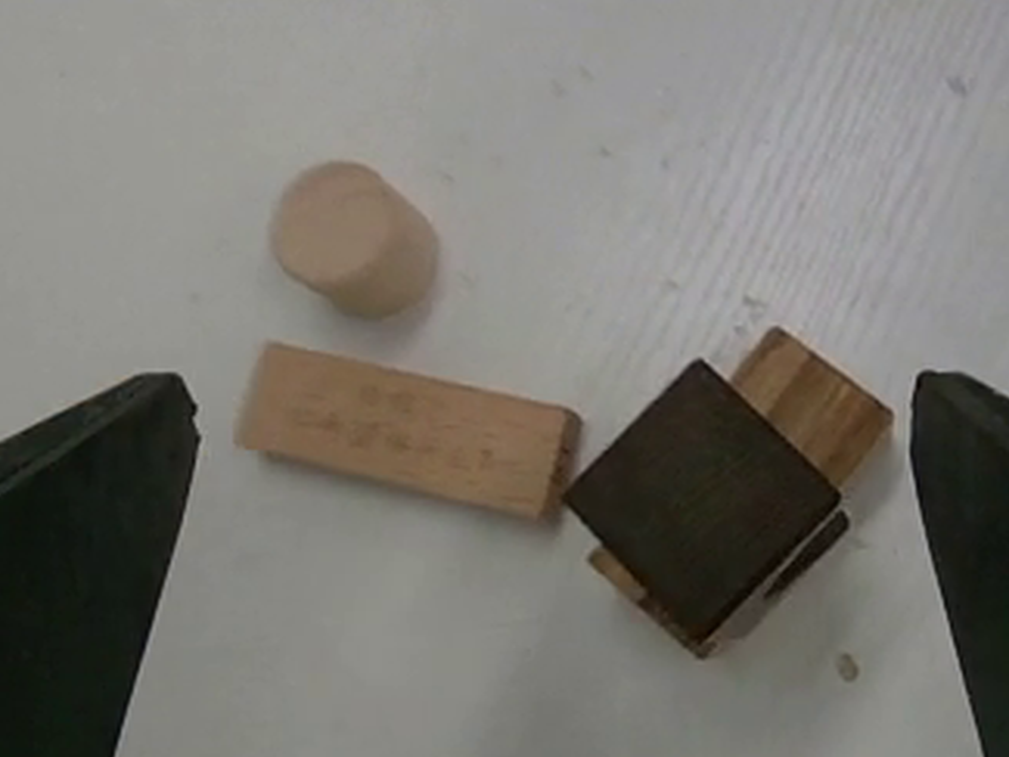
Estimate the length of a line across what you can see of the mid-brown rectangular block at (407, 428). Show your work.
Actual size ≈ 2.4 cm
Endpoints: (395, 484), (420, 375)
Apparent size = sqrt((420 - 395)^2 + (484 - 375)^2) = 112 px
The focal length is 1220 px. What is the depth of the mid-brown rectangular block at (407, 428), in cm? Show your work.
Distance = focal length * actual size / apparent size = 1220 * 2.4 / 112 = 26.1 cm
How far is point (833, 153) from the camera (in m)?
0.276
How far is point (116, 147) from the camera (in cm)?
31.9
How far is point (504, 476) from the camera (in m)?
0.258
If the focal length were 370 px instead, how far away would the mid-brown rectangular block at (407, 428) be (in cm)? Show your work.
Distance = focal length * actual size / apparent size = 370 * 2.4 / 112 = 7.9 cm
